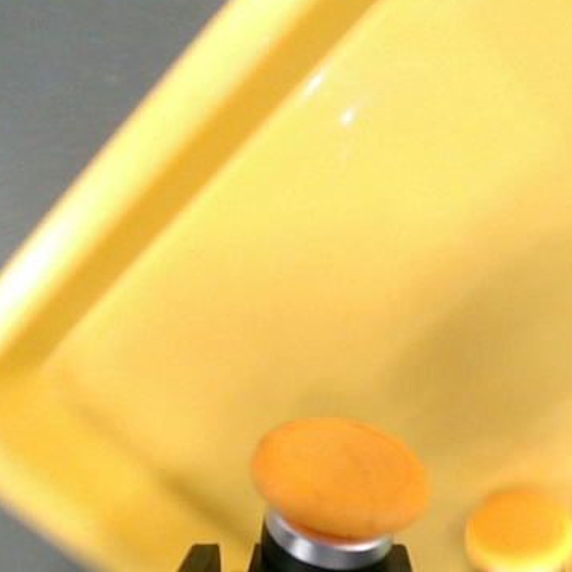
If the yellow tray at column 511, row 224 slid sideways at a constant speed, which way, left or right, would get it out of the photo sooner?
right
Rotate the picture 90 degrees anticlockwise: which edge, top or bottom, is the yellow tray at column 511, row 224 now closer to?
top
